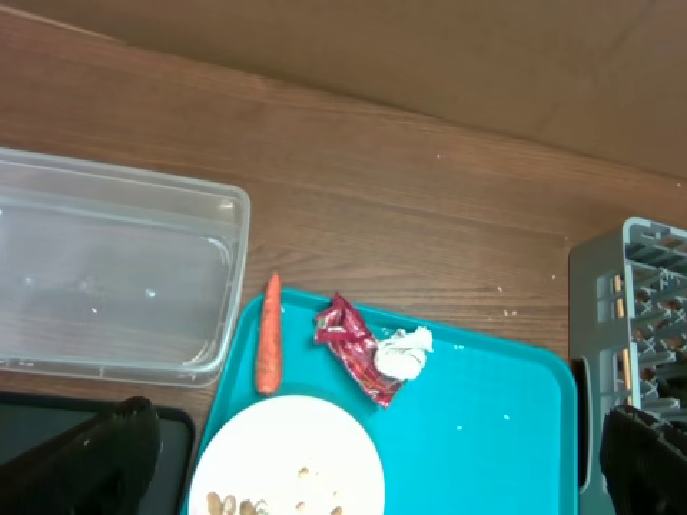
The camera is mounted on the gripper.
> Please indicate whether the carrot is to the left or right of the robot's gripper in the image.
left
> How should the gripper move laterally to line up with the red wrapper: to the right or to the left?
left
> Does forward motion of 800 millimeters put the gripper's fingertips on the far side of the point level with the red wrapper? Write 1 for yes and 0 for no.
1
